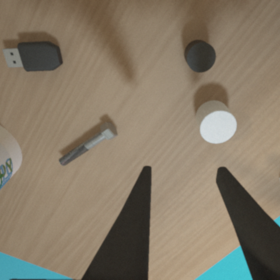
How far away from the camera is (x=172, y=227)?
242 millimetres

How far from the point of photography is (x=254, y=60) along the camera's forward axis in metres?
0.16

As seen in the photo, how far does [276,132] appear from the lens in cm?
18.2

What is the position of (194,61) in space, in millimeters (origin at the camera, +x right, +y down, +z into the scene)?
(35, -50, 144)

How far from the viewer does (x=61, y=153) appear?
205 millimetres

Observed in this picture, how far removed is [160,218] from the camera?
0.777 feet

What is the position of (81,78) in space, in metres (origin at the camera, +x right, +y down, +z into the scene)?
(-0.043, -0.045, 0.172)

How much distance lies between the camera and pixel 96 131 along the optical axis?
19.3 centimetres

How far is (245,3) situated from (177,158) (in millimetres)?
123

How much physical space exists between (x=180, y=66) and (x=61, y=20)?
84 mm

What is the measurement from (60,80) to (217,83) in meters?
0.12

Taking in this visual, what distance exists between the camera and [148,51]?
0.16 meters

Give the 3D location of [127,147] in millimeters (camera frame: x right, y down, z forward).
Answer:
(-11, 7, 198)

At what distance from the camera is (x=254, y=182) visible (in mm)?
208

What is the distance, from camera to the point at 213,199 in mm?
220
